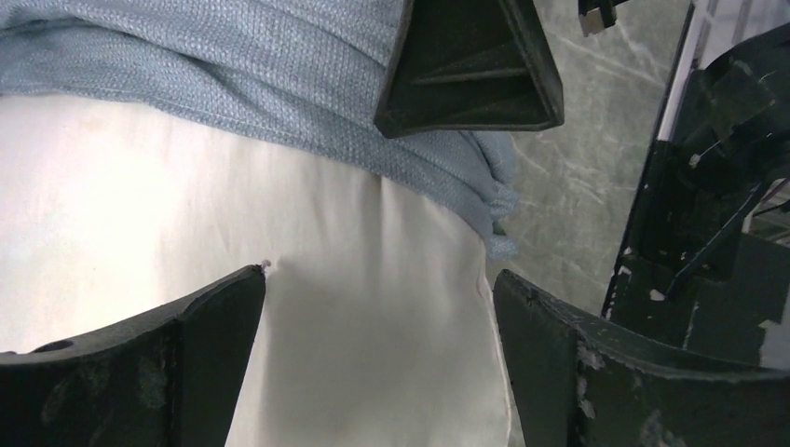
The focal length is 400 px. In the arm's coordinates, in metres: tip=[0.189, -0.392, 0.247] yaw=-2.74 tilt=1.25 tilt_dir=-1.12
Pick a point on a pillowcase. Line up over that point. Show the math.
Pillowcase: at (279, 65)
Spot straight below the gripper: (385, 283)
Offset right in the picture ≈ -0.044 m
Offset up in the picture ≈ 0.091 m
Picture right, in the arm's axes = (cos(yaw), sin(yaw)) = (cos(-2.74), sin(-2.74)) = (-0.920, -0.391)
Picture up, in the arm's axes = (-sin(yaw), cos(yaw)) = (0.391, -0.920)
Move = offset right × picture right + offset up × picture up = -0.044 × (-0.920, -0.391) + 0.091 × (0.391, -0.920) = (0.076, -0.067) m
Goal = tip + move = (0.189, -0.392) + (0.076, -0.067) = (0.265, -0.459) m
Length of the move = √(0.076² + (-0.067)²) = 0.101 m
Lined up before moving (within 0.02 m)? 0.101 ≥ 0.02, so no
